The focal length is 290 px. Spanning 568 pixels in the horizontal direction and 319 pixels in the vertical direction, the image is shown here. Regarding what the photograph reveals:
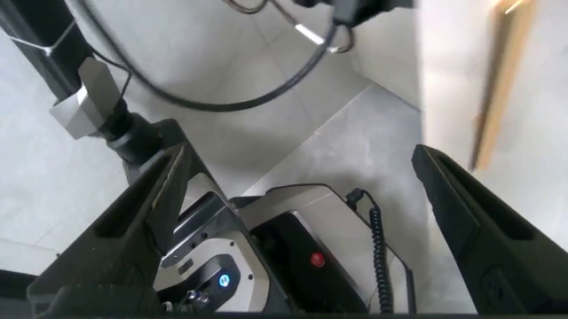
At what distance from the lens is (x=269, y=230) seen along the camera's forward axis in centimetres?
69.9

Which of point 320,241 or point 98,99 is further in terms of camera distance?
point 320,241

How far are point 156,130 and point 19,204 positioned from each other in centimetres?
41.1

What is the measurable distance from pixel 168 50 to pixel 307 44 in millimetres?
377

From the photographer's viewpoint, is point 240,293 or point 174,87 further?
point 174,87

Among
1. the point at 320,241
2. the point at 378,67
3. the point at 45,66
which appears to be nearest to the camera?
the point at 45,66

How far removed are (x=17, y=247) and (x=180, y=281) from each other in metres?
0.605

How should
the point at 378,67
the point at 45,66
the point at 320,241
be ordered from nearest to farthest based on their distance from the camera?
the point at 45,66
the point at 320,241
the point at 378,67

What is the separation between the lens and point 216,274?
1.455 ft

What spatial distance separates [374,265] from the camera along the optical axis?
56.9 centimetres

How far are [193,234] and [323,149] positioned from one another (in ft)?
2.021

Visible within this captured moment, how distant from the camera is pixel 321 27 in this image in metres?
0.806

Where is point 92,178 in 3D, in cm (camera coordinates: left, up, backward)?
(47.1, -5.1, -72.1)

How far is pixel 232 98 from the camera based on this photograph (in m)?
0.823

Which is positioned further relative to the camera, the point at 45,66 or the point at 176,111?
the point at 176,111

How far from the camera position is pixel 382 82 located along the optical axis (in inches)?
34.68

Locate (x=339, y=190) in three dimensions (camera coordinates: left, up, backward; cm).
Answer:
(-18.0, -10.0, -91.5)

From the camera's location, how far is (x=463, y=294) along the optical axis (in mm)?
647

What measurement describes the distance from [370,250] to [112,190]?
0.665 meters

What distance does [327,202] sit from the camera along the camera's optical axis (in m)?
0.674

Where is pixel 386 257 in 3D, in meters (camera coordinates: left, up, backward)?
(-0.205, -0.195, -0.569)

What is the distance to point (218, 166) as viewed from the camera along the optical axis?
95.1 cm

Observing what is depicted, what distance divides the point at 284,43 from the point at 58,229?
2.555 feet
